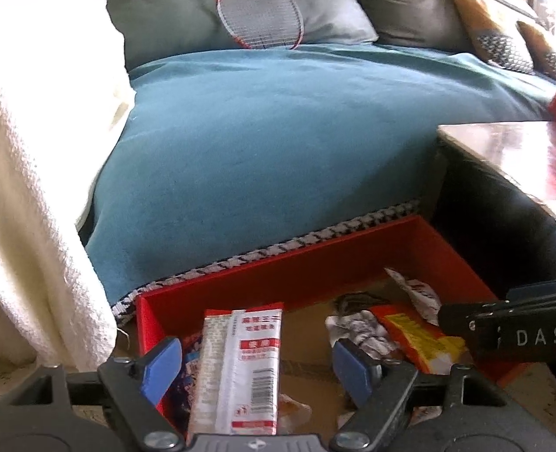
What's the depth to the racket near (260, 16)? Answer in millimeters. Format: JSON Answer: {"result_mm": 647}
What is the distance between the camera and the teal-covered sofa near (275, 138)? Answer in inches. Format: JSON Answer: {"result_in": 10.6}
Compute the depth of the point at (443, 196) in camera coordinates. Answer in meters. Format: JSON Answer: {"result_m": 0.346}
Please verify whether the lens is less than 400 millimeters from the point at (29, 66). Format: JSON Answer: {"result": true}
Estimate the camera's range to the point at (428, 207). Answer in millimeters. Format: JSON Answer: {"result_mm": 366}
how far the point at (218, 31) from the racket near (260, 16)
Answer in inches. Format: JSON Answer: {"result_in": 4.4}
